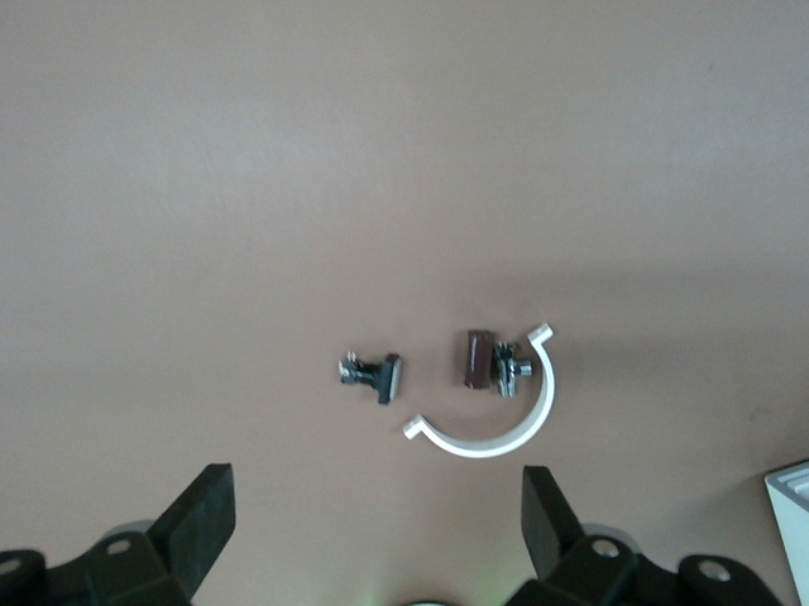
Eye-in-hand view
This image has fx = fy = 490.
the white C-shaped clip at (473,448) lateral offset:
right: 8.3 cm
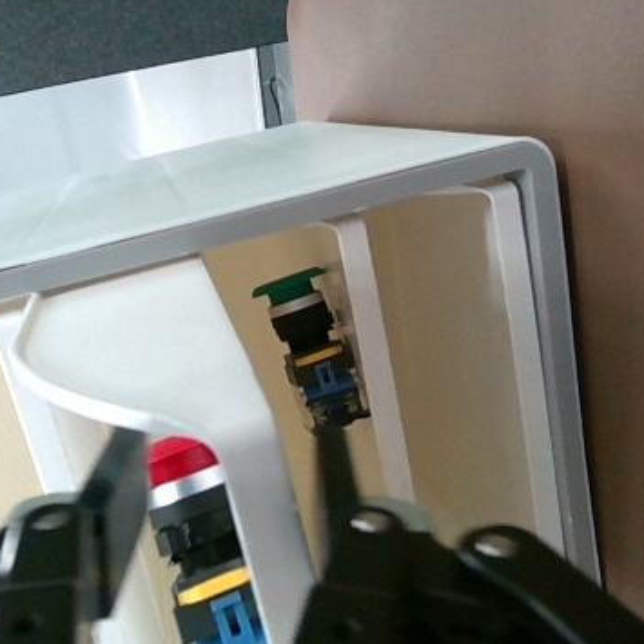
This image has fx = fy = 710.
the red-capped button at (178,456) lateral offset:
left: 1.6 cm
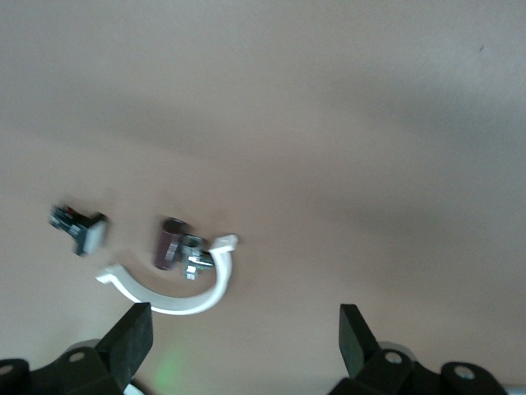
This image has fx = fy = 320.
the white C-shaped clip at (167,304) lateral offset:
left: 12.7 cm
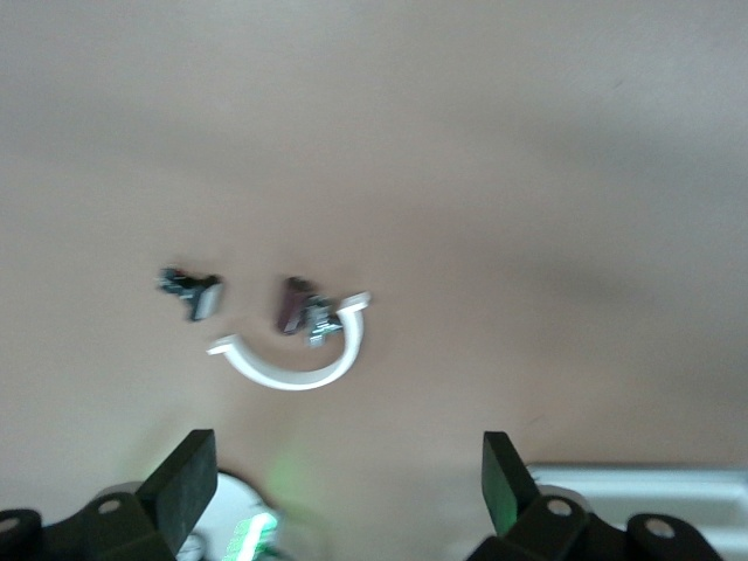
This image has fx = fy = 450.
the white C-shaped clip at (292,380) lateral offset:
left: 9.4 cm
